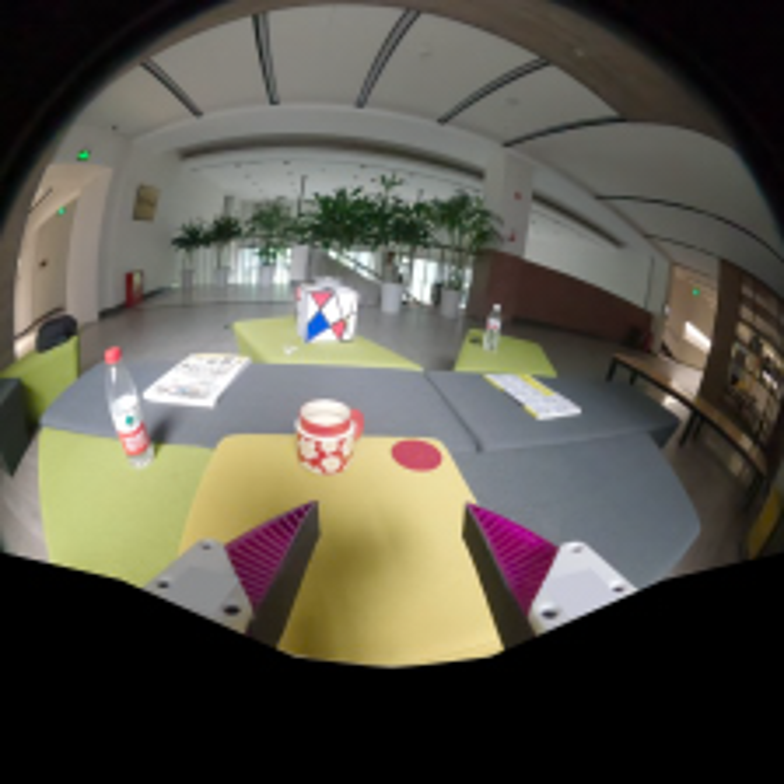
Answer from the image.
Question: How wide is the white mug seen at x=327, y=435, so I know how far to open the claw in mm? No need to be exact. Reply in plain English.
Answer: Around 95 mm across.

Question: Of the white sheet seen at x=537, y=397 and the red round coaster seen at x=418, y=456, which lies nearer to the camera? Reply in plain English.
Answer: The red round coaster is the nearer one.

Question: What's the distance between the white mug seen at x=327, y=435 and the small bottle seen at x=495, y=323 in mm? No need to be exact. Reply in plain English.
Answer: 1226 mm or so.

